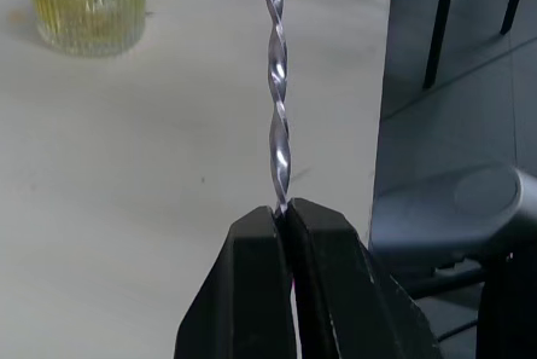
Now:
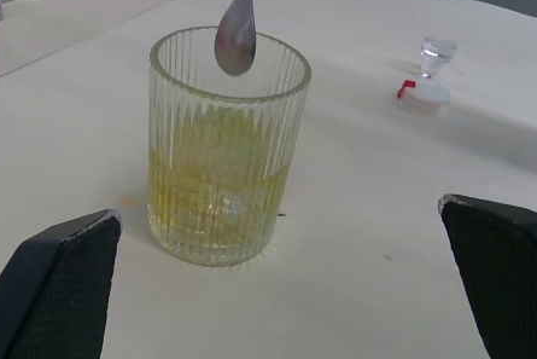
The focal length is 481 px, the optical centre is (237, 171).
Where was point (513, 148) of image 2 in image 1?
out of view
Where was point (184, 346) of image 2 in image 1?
[87, 113]
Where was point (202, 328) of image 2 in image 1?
[99, 101]
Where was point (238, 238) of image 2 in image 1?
[115, 31]
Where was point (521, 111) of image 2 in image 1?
out of view
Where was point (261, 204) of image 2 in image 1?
out of view
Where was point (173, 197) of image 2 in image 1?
[53, 1]
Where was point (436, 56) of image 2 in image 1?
out of view
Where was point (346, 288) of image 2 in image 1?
[207, 61]
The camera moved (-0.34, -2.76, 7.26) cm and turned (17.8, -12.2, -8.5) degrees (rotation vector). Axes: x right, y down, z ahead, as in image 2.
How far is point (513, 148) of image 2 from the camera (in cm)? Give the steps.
Match in image 1: out of view, so can't triangulate
Depth by eye ≈ 34.9 cm
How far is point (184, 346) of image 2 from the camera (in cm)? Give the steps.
Match in image 1: (87, 113)
Lens distortion: small
Without the rotation = (87, 113) rotated by (-17.8, 12.2, 8.5) degrees = (193, 250)
Parallax in y = 250 - 346 = -96 px
Pixels from centre = 250 - 171 = 79 px
Depth = (focal length × move down - pixels from centre × move ahead) / parallax = (481 × (-2.76) - 79 × 7.26) / (-96) = (-1327.56 - 573.54) / (-96) = -1901.1 / (-96) = 19.8 cm
